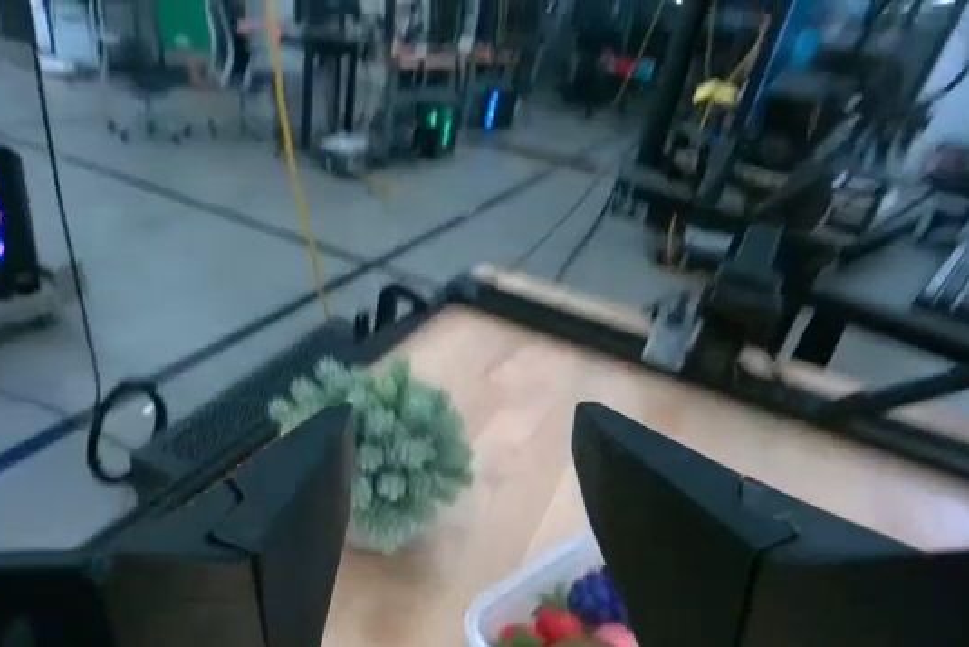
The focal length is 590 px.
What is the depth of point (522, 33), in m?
5.198
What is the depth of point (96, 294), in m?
2.494
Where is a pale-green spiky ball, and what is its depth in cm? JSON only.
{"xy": [413, 452], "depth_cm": 39.9}
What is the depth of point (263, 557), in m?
0.061
